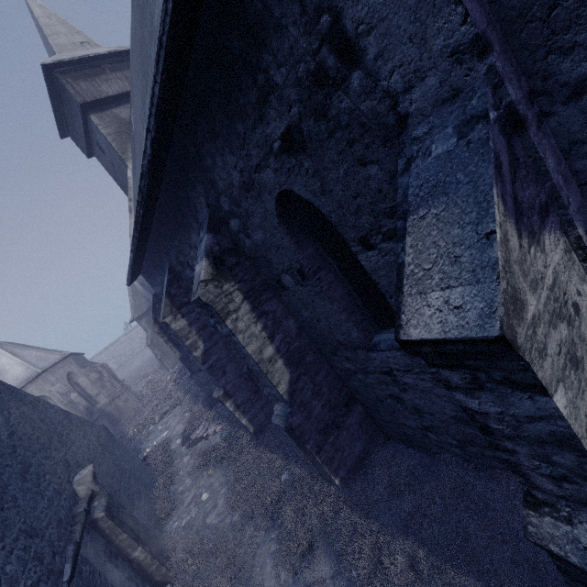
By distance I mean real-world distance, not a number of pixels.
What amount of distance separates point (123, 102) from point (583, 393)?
17.4 m

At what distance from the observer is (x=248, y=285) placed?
5453 millimetres

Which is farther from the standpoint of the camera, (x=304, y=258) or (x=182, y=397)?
(x=182, y=397)

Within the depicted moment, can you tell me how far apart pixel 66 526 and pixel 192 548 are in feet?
10.0

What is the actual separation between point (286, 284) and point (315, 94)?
2.96m

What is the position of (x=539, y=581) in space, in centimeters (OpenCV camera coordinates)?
(280, 328, 334)

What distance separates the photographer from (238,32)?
2770 millimetres

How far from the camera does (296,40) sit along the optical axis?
8.09 feet

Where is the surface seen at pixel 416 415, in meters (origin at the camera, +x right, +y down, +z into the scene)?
(2.08, 2.04, 4.94)

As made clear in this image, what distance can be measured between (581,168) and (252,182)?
129 inches

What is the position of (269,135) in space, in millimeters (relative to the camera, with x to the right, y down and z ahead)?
(-273, -1774, 3291)

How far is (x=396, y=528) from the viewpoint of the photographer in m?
4.54

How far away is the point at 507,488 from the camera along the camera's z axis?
4.09 meters

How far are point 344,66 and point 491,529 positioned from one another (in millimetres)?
5514

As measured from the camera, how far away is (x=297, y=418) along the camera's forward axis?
546 centimetres

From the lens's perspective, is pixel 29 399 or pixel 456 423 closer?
pixel 456 423

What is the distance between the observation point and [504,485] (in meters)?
4.06

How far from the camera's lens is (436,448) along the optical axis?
5152 millimetres

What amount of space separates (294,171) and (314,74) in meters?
0.98

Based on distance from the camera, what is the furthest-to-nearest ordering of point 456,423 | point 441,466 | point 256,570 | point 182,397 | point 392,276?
1. point 182,397
2. point 256,570
3. point 441,466
4. point 456,423
5. point 392,276

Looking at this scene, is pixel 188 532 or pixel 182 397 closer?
pixel 188 532

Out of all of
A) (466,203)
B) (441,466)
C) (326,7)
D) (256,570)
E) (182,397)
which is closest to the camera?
(466,203)

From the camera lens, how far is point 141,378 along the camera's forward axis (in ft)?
142
